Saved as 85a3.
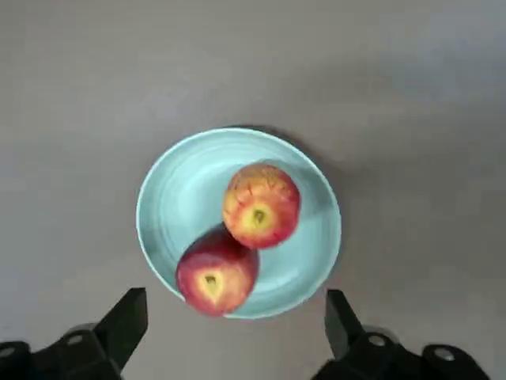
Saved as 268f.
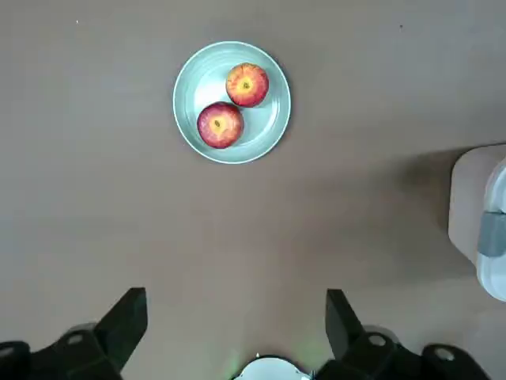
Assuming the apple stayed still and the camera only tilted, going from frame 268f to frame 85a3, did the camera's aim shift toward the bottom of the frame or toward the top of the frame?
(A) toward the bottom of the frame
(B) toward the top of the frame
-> B
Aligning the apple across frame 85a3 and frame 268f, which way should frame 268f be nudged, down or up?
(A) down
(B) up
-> A
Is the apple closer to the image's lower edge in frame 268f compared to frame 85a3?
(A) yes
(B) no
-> B
